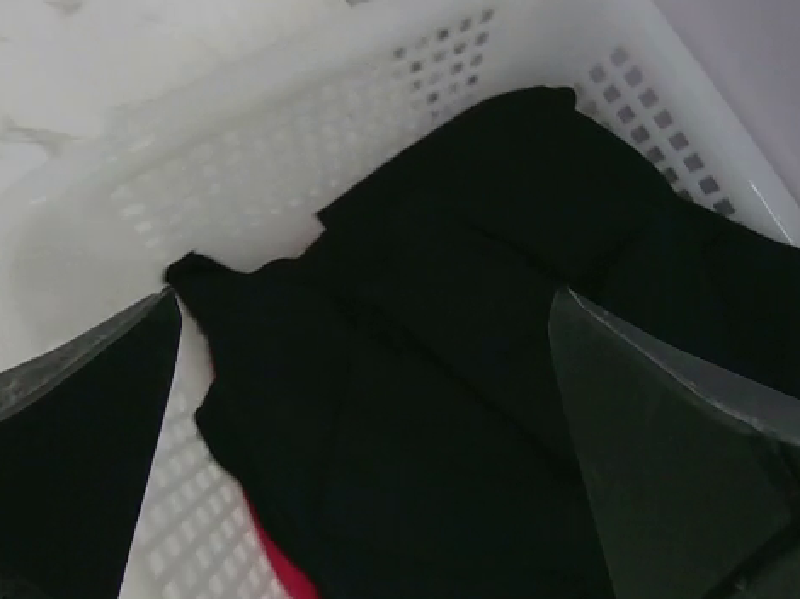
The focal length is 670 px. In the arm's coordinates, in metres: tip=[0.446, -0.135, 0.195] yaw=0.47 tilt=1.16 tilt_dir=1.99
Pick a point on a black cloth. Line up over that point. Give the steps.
Black cloth: at (382, 410)
Going straight down, the gripper lands at: (332, 354)
Offset right in the picture ≈ 0.019 m
Offset up in the picture ≈ -0.021 m
Picture right, in the arm's axes = (cos(yaw), sin(yaw)) = (cos(0.47), sin(0.47)) = (0.892, 0.453)
Picture up, in the arm's axes = (-sin(yaw), cos(yaw)) = (-0.453, 0.892)
Move = offset right × picture right + offset up × picture up = 0.019 × (0.892, 0.453) + (-0.021) × (-0.453, 0.892) = (0.026, -0.010) m
Goal = tip + move = (0.446, -0.135) + (0.026, -0.010) = (0.472, -0.145) m
Distance to move = √(0.026² + (-0.010)²) = 0.028 m
Lined up to begin with (within 0.02 m)? 0.028 ≥ 0.02, so no
